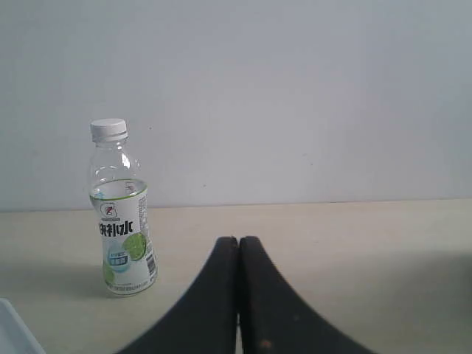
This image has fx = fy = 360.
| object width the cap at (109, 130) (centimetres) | 3.9 |
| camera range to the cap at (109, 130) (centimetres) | 40.9 |
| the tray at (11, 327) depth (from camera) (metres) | 0.438 |
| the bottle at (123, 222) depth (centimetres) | 42.9 |
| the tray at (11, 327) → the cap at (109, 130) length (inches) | 10.5 |
